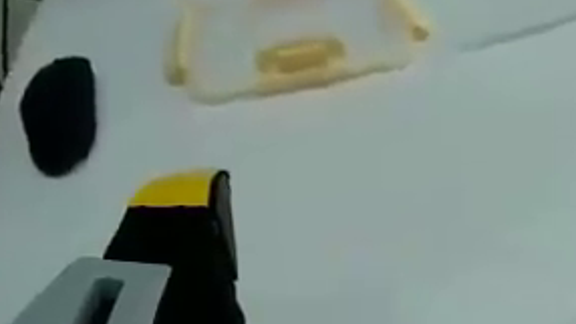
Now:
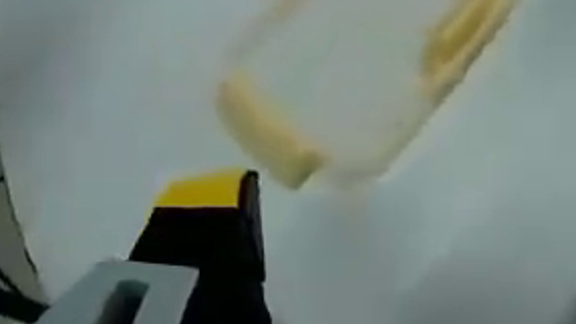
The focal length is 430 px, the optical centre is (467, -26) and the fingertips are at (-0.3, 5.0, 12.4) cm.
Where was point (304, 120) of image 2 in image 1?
[199, 59]
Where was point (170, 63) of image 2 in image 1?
out of view
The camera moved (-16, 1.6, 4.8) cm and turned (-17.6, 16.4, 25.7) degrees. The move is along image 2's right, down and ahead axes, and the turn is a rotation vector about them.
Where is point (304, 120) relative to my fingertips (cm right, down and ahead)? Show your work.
Match in image 1: (199, 59)
Lens distortion: too large to triangulate
Depth: about 18.2 cm
Right of the camera: about -7.6 cm
Down from the camera: about 6.8 cm
From the fingertips = (right, down, depth) - fingertips = (-7.6, 6.8, 18.2) - (-0.3, 5.0, 12.4) = (-7.3, 1.8, 5.8) cm
Between the fingers? no
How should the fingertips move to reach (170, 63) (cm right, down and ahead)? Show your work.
Match in image 1: out of view, so can't triangulate
Depth: about 20.4 cm
Right of the camera: about -17.5 cm
Down from the camera: about 5.2 cm
From the fingertips = (right, down, depth) - fingertips = (-17.5, 5.2, 20.4) - (-0.3, 5.0, 12.4) = (-17.2, 0.2, 8.0) cm
Between the fingers? no
